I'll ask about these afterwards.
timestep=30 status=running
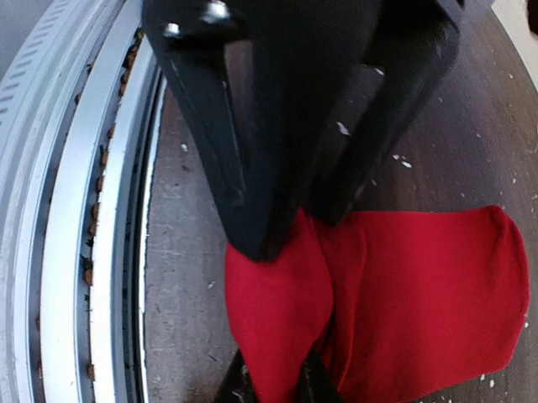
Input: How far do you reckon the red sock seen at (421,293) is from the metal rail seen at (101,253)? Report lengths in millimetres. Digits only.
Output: 138
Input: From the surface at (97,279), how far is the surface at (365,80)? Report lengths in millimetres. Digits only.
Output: 175
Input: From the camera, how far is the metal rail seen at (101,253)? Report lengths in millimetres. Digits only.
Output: 106
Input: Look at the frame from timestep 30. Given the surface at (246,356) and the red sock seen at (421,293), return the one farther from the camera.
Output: red sock seen at (421,293)
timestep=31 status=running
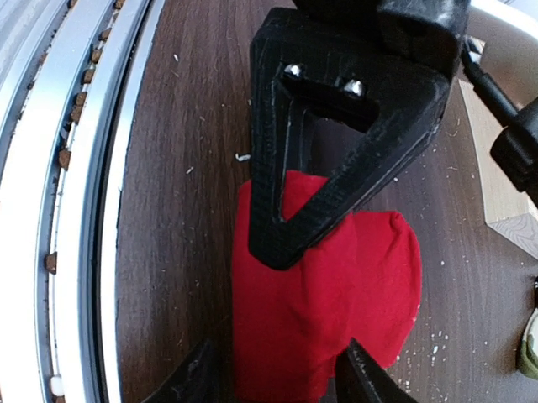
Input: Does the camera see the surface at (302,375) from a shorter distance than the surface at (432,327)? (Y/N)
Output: Y.
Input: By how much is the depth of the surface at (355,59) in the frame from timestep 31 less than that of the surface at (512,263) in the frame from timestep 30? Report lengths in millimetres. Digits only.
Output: 38
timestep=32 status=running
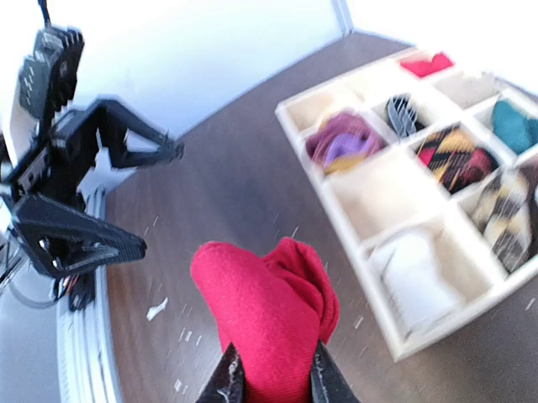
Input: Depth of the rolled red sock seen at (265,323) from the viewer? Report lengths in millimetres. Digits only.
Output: 75
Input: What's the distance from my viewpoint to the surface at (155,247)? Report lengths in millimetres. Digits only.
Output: 390
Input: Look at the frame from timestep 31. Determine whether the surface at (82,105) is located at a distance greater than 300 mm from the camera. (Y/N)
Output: N.
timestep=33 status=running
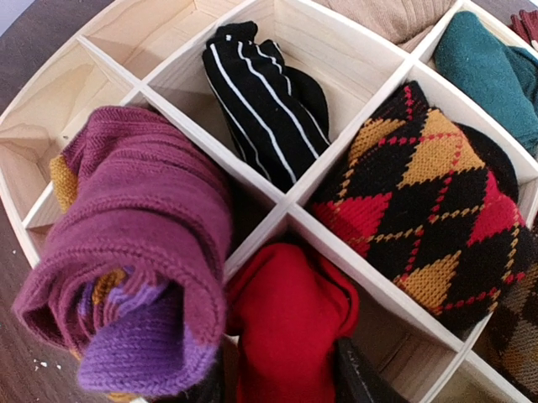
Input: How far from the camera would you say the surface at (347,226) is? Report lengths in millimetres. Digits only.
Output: 94
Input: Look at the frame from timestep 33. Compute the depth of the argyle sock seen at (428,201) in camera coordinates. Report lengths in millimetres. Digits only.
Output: 85
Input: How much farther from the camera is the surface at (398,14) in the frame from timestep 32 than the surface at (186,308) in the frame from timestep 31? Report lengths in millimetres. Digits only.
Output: 359
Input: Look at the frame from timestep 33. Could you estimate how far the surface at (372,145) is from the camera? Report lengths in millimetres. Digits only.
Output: 93
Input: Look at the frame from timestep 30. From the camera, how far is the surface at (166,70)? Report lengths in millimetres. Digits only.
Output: 68
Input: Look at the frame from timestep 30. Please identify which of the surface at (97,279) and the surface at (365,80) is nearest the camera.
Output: surface at (97,279)
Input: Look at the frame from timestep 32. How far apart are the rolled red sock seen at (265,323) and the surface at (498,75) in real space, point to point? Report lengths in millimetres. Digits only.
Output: 525
